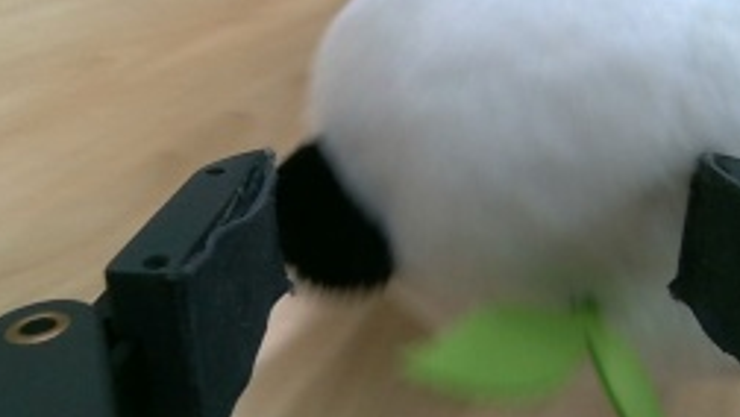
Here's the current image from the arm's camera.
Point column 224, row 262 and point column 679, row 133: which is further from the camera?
Point column 679, row 133
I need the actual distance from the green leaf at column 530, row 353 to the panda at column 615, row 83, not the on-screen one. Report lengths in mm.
48 millimeters
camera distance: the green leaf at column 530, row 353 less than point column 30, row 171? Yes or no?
Yes
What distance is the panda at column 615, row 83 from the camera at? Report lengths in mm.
105 millimeters
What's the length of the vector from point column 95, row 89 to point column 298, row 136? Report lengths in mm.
85 millimeters
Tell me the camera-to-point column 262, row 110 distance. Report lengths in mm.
290 millimeters
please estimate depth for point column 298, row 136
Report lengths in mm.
284 millimeters
